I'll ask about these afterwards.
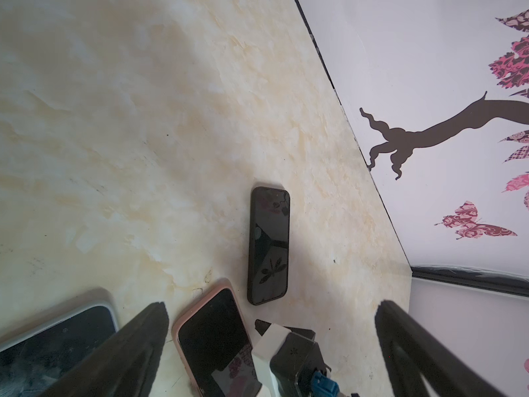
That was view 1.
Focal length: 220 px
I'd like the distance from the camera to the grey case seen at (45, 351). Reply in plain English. The grey case seen at (45, 351) is at a depth of 16.4 cm.
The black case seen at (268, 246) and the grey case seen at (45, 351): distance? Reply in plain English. In the real scene, the black case seen at (268, 246) and the grey case seen at (45, 351) are separated by 22.7 cm, point to point.
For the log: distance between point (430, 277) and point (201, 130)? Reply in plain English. Point (201, 130) lies at a distance from point (430, 277) of about 104.6 cm.
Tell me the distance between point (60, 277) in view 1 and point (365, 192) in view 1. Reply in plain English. In the real scene, point (60, 277) in view 1 and point (365, 192) in view 1 are separated by 61.1 cm, point to point.
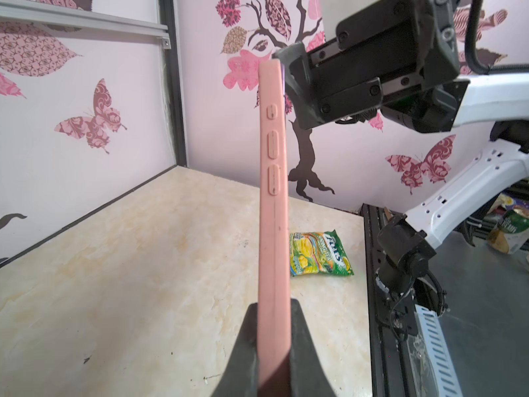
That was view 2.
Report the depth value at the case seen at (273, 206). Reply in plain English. Along the camera's viewing axis, the case seen at (273, 206) is 7.9 cm out.
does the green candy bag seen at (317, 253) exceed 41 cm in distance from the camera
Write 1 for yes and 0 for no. 1
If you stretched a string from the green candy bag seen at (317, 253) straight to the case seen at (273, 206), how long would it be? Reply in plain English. Measured point to point, the green candy bag seen at (317, 253) and the case seen at (273, 206) are 46.4 cm apart.
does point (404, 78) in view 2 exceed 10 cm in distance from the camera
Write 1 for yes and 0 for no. 1
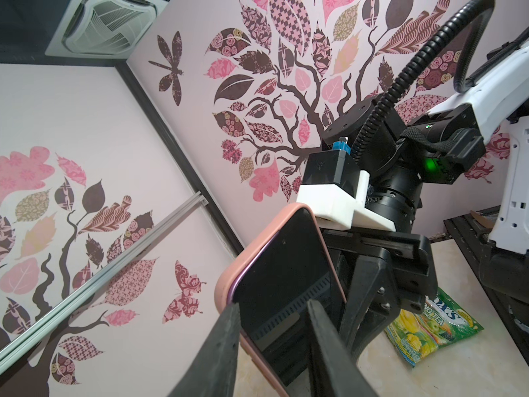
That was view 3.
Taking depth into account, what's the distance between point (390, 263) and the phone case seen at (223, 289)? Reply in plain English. The distance of point (390, 263) from the phone case seen at (223, 289) is about 13.9 cm.
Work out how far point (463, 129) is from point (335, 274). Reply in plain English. The actual distance between point (463, 129) and point (335, 274) is close to 20.8 cm.
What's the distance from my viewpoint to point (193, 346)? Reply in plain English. The estimated depth of point (193, 346) from the camera is 72.7 cm.
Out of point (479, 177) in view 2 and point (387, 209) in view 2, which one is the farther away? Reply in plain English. Of point (479, 177) in view 2 and point (387, 209) in view 2, the more remote from the camera is point (387, 209) in view 2.
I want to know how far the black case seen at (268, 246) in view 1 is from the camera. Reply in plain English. The picture puts the black case seen at (268, 246) in view 1 at a depth of 32.1 cm.
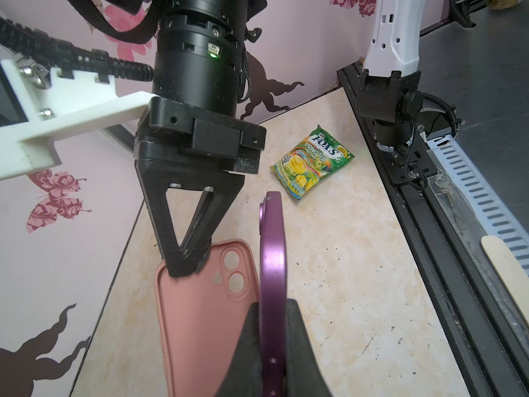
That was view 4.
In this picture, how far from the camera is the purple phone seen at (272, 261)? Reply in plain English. In camera coordinates, the purple phone seen at (272, 261) has a depth of 6.3 cm.
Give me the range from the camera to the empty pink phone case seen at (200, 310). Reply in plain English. Seen from the camera, the empty pink phone case seen at (200, 310) lies at a depth of 15.7 cm.
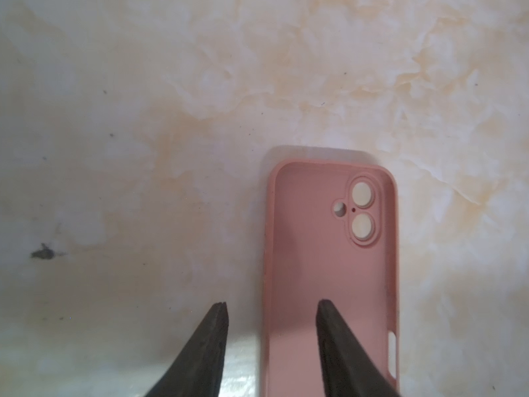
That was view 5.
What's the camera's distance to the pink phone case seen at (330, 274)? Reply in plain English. The pink phone case seen at (330, 274) has a depth from the camera of 12.5 cm.
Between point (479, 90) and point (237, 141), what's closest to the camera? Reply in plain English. Between point (479, 90) and point (237, 141), the lens is nearest to point (237, 141).
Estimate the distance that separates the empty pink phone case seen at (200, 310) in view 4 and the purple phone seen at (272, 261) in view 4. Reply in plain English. The distance from the empty pink phone case seen at (200, 310) in view 4 to the purple phone seen at (272, 261) in view 4 is 11.9 cm.
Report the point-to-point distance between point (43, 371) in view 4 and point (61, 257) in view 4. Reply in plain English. In the real scene, point (43, 371) in view 4 and point (61, 257) in view 4 are separated by 22.4 cm, point to point.
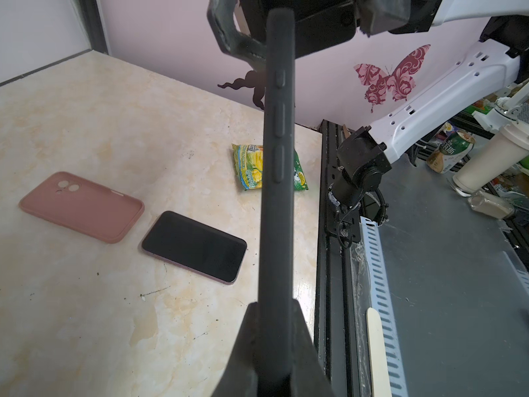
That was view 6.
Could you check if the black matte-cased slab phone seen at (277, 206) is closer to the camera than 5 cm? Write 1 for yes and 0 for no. 0
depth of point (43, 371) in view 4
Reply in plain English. The distance between the lens and point (43, 371) in view 4 is 50.1 cm.
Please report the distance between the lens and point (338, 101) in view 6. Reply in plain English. The camera is separated from point (338, 101) in view 6 by 65.6 cm.
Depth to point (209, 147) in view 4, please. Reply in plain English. The camera sees point (209, 147) in view 4 at a depth of 11.8 cm.
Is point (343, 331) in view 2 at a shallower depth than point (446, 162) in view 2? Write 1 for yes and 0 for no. 1
